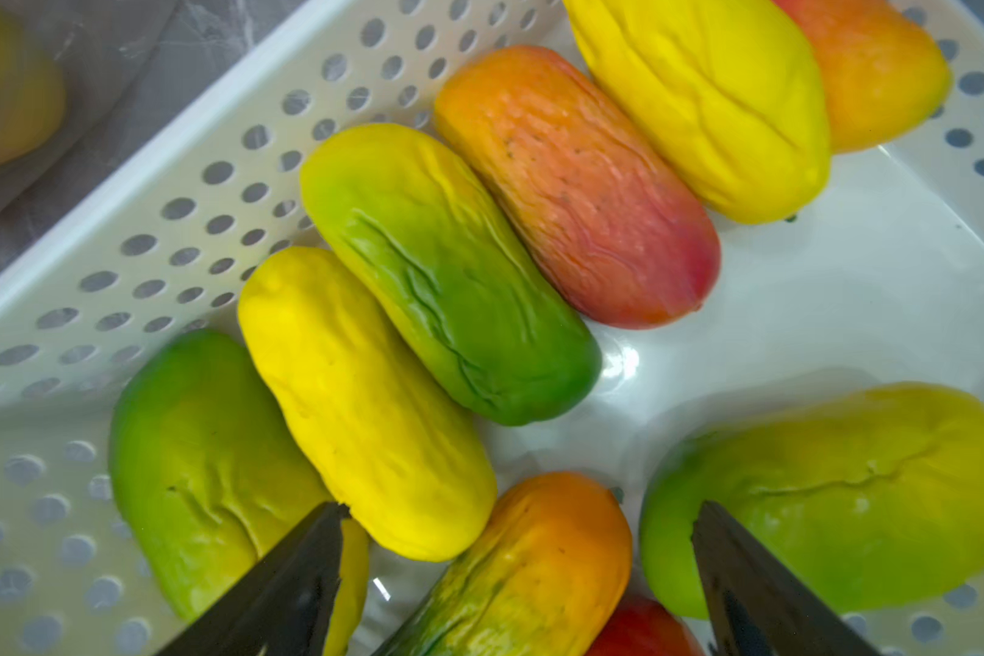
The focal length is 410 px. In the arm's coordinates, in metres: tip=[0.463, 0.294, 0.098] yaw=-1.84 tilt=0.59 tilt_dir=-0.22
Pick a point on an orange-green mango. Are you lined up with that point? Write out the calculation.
Orange-green mango: at (535, 559)
Spot straight below the gripper: (527, 445)
Gap right in the picture: about 0.004 m
Gap up in the picture: about -0.022 m
Picture right, in the arm's axes = (cos(yaw), sin(yaw)) = (cos(-1.84), sin(-1.84)) = (-0.266, -0.964)
Picture up, in the arm's axes = (-sin(yaw), cos(yaw)) = (0.964, -0.266)
Move = gap right * picture right + gap up * picture up = 0.004 * (-0.266, -0.964) + (-0.022) * (0.964, -0.266) = (-0.022, 0.002) m
New position = tip + move = (0.463, 0.294) + (-0.022, 0.002) = (0.441, 0.296) m
Distance to move = sqrt((-0.022)^2 + 0.002^2) = 0.022 m
Lined up (within 0.02 m)? 0.022 >= 0.02, so no
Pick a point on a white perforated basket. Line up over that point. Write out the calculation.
White perforated basket: at (136, 263)
Spot straight below the gripper: (527, 445)
Gap right in the picture: about -0.116 m
Gap up in the picture: about 0.060 m
Picture right, in the arm's axes = (cos(yaw), sin(yaw)) = (cos(-1.84), sin(-1.84)) = (-0.266, -0.964)
Picture up, in the arm's axes = (-sin(yaw), cos(yaw)) = (0.964, -0.266)
Move = gap right * picture right + gap up * picture up = -0.116 * (-0.266, -0.964) + 0.060 * (0.964, -0.266) = (0.089, 0.096) m
New position = tip + move = (0.463, 0.294) + (0.089, 0.096) = (0.552, 0.390) m
Distance to move = sqrt(0.089^2 + 0.096^2) = 0.131 m
Lined up already (within 0.02 m)? 0.131 >= 0.02, so no
